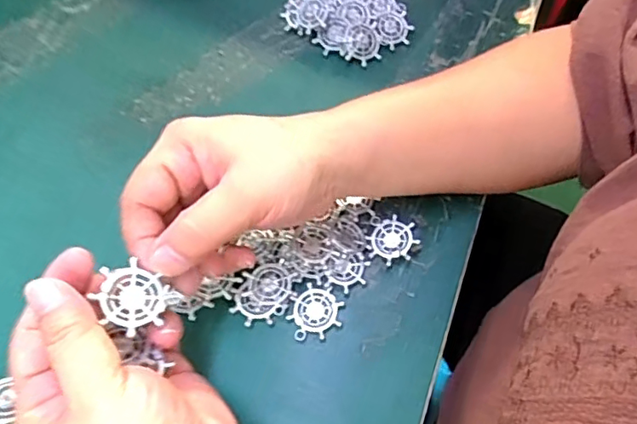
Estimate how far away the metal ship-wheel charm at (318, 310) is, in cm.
31.7
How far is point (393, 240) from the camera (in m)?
0.33
